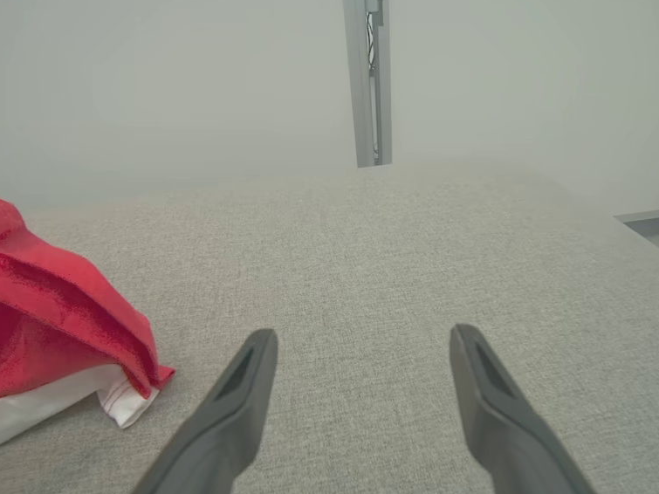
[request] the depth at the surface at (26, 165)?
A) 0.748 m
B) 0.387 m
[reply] A
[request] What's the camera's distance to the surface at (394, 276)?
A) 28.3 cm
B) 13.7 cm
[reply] A
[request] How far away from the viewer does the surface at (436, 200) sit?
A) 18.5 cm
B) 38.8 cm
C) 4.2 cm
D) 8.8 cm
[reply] B
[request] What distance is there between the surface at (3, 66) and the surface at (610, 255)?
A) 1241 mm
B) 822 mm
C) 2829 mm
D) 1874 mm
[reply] B
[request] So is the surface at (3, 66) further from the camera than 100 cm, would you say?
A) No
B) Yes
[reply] A
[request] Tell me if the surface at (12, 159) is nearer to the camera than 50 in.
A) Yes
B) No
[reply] A
